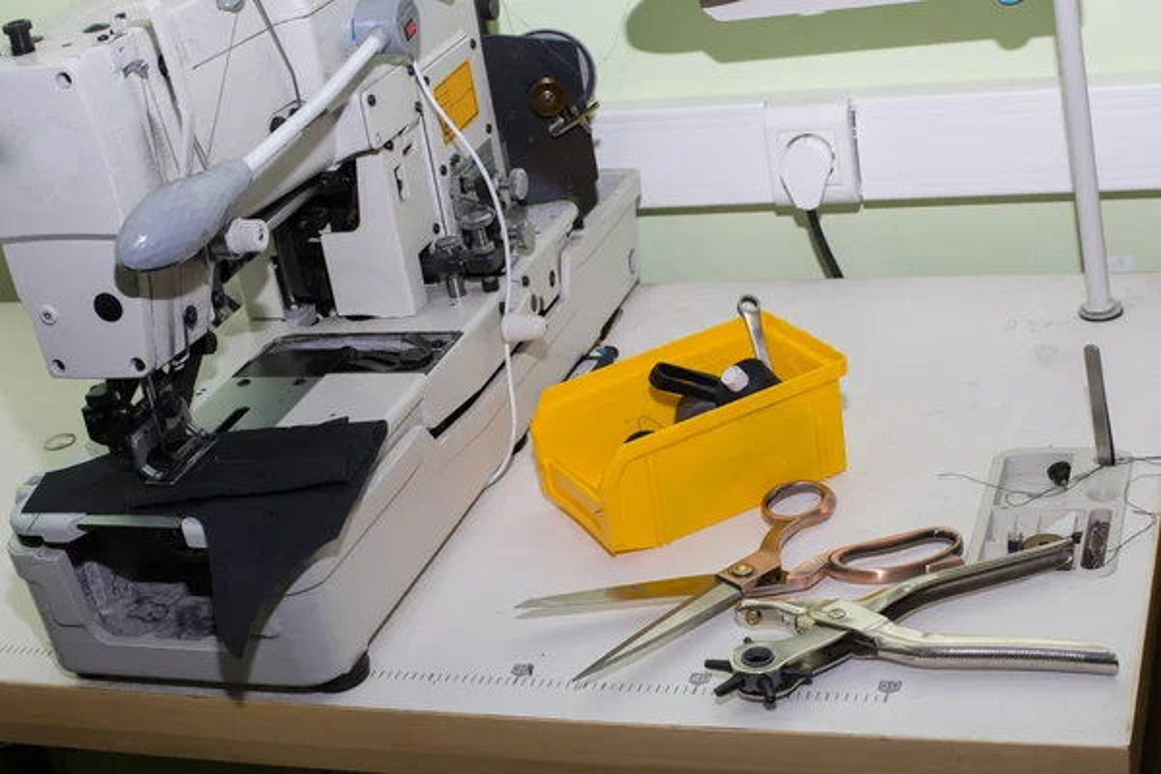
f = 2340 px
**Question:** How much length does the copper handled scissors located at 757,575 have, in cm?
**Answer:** I make the copper handled scissors located at 757,575 about 25.8 centimetres.

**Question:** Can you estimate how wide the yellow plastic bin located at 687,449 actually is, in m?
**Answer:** 0.113 metres, roughly.

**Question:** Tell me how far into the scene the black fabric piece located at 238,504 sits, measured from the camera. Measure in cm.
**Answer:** The black fabric piece located at 238,504 sits about 132.1 centimetres away.

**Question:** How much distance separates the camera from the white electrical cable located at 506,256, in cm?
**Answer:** It's roughly 155.8 centimetres from the lens.

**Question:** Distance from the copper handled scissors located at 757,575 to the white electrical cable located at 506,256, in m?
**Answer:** I'd say 0.319 metres.

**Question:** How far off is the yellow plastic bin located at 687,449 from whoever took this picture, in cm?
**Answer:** It's 143.0 centimetres away.

